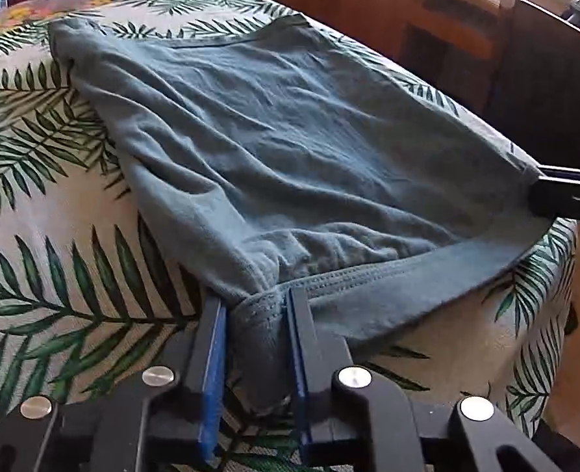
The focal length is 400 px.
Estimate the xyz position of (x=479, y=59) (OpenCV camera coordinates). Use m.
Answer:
(0.597, -0.528, 1.062)

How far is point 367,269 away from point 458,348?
0.06 m

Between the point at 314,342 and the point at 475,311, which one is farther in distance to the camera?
the point at 475,311

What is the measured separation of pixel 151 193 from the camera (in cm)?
16.3

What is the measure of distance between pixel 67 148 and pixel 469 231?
22.4cm

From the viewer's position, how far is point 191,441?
6.5 cm

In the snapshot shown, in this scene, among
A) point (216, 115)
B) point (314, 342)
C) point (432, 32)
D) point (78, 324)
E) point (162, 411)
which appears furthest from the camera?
point (432, 32)

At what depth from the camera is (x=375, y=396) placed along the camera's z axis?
0.07 metres

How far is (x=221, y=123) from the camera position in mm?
219

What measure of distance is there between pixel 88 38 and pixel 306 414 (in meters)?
0.27

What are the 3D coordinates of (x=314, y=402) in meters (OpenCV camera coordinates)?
(0.005, 0.033, 0.075)

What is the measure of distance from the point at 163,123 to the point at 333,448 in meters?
0.18

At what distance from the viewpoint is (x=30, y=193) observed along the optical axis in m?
0.17

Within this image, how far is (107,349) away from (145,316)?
0.02 meters

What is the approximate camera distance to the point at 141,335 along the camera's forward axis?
0.14 metres

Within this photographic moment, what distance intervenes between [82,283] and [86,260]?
0.01 m

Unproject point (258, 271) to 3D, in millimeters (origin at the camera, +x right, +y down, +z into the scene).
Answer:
(-11, 12, 138)

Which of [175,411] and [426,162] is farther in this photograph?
[426,162]

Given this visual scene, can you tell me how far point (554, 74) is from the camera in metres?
0.55

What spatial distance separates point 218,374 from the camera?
8.4 centimetres

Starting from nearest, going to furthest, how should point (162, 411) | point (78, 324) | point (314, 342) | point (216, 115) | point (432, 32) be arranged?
point (162, 411) → point (314, 342) → point (78, 324) → point (216, 115) → point (432, 32)

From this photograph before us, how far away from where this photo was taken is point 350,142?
232 mm

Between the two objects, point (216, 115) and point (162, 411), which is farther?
point (216, 115)
